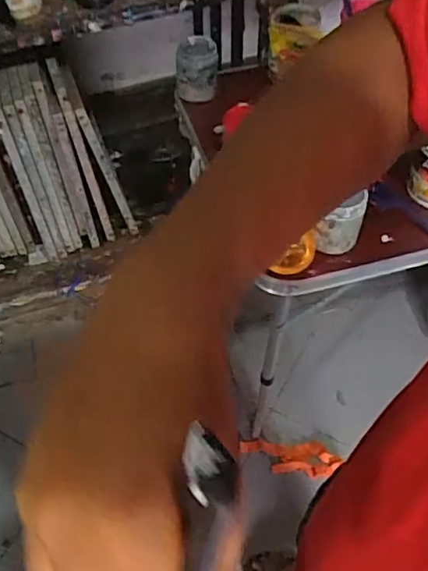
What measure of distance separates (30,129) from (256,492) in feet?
3.33

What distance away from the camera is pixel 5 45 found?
1.26m

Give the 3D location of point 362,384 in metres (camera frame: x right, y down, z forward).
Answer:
(0.385, 0.264, 1.495)

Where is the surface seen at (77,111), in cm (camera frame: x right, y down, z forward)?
(-33.0, -41.5, 135.1)

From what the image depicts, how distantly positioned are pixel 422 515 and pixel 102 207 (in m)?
1.44

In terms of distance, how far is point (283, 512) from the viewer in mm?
1313

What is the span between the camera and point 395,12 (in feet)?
0.98

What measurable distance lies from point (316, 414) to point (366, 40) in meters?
1.27

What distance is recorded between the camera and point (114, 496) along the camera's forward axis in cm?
15.9

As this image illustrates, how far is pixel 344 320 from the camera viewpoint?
1.60 meters

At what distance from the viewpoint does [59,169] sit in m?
1.44

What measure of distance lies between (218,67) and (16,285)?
3.081 feet

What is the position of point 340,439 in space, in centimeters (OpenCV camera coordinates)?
(31.6, 39.3, 143.7)

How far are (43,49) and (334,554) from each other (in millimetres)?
1261

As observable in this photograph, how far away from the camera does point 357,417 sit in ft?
4.80

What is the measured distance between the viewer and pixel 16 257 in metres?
1.66

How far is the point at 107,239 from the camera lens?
1686 mm
